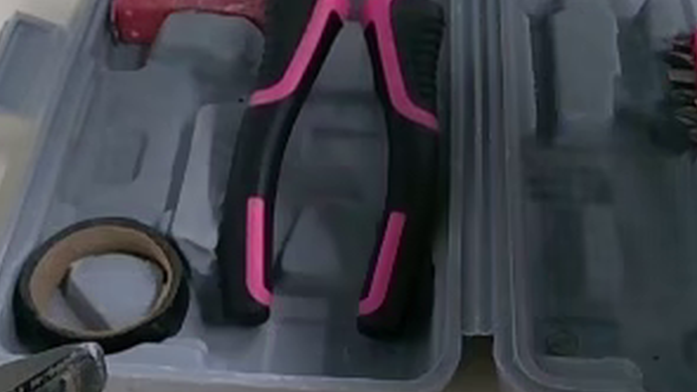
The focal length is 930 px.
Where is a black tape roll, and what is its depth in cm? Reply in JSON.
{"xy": [98, 237], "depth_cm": 23.6}
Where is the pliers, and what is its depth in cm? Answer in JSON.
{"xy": [308, 5], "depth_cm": 24.8}
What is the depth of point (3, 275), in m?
0.23
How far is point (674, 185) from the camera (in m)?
0.25
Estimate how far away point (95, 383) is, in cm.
10.1
